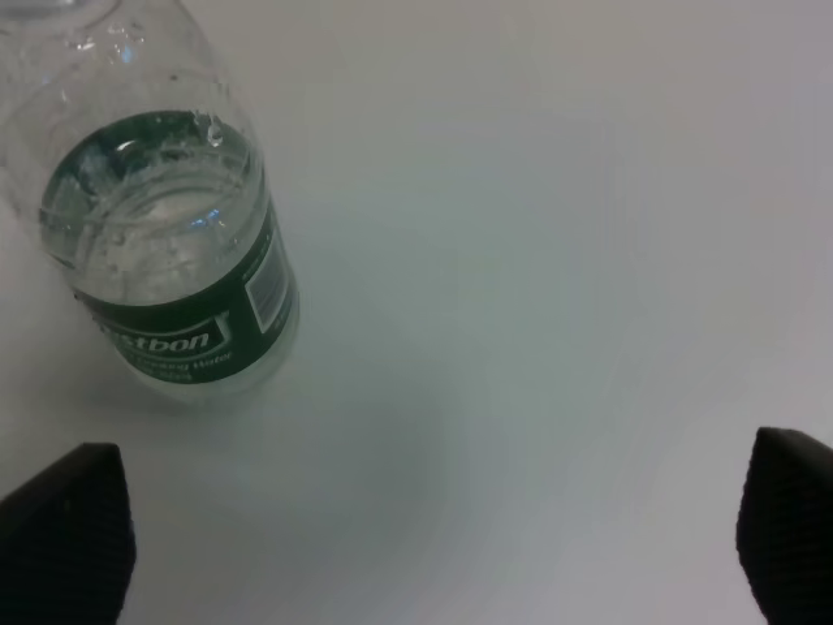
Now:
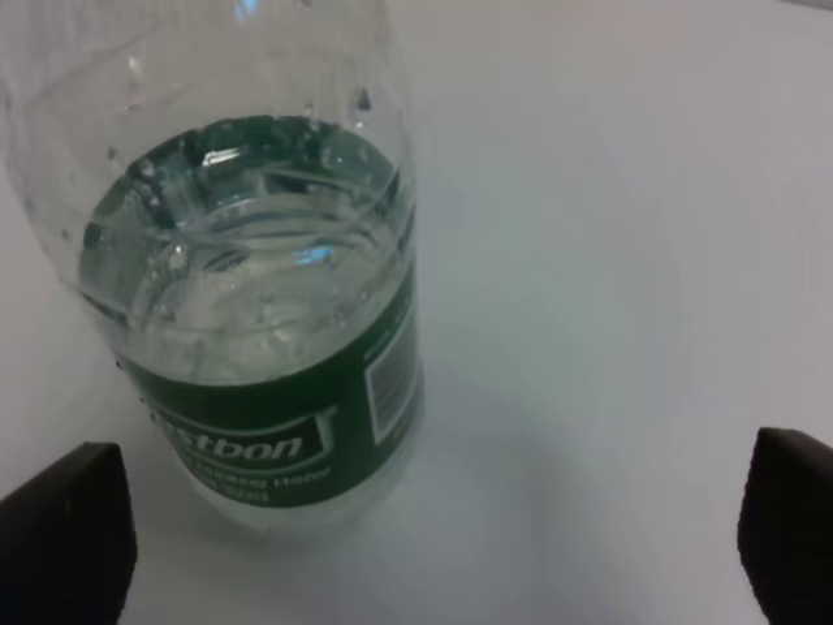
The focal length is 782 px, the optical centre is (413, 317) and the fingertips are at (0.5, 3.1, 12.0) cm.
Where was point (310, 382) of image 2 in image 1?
[208, 297]
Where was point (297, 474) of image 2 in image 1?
[209, 358]
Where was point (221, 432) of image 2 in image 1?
[151, 335]
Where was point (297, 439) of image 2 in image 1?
[205, 334]
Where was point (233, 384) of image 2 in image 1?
[157, 303]
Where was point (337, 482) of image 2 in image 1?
[238, 362]
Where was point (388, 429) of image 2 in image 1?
[270, 322]
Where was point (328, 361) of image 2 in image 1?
[218, 283]
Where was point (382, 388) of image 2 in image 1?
[259, 295]
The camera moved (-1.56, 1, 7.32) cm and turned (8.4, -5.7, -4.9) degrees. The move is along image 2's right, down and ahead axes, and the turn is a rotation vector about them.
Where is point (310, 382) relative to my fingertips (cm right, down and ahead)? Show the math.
Match in image 1: (208, 297)
Lens distortion: small, but the shift is too small to rely on once the turn is undone
Depth ≈ 12.8 cm
Right of the camera = (x - centre x) · depth / focal length = (310 - 413) · 12.8 / 782 = -1.7 cm
Down from the camera = (y - centre y) · depth / focal length = (382 - 317) · 12.8 / 782 = 1.1 cm
From the fingertips = (right, down, depth) - fingertips = (-1.7, 1.1, 12.8) - (0.5, 3.1, 12.0) = (-2.2, -2.0, 0.8) cm
Would the fingertips close on that exact spot? no
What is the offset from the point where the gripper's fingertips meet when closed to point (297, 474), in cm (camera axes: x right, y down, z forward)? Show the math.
Match in image 1: (209, 358)
Lens distortion: small, but the shift is too small to rely on once the turn is undone
Depth ≈ 15.4 cm
Right of the camera = (x - centre x) · depth / focal length = (297 - 413) · 15.4 / 782 = -2.3 cm
Down from the camera = (y - centre y) · depth / focal length = (474 - 317) · 15.4 / 782 = 3.1 cm
From the fingertips = (right, down, depth) - fingertips = (-2.3, 3.1, 15.4) - (0.5, 3.1, 12.0) = (-2.8, 0.0, 3.4) cm
Would the fingertips close on that exact spot? no
